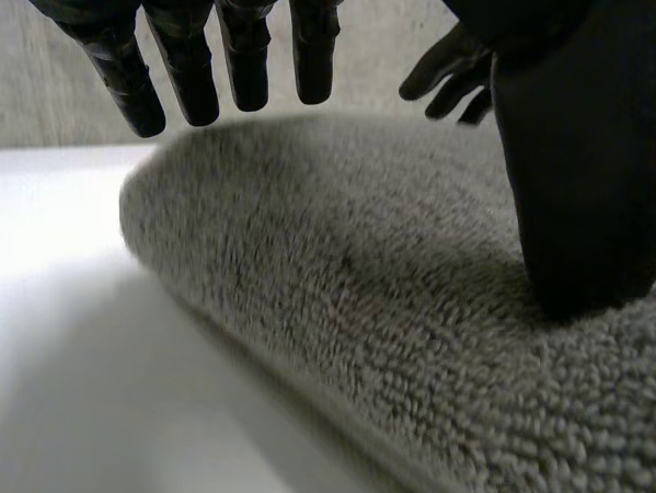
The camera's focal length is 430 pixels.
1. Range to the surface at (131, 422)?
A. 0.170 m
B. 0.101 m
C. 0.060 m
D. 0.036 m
A.
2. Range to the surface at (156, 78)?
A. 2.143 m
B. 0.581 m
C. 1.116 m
B.
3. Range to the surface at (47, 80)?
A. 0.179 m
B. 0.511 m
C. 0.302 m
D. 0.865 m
B.
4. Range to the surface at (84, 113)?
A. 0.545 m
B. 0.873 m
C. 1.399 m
A.
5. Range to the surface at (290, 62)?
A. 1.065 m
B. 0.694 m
B.
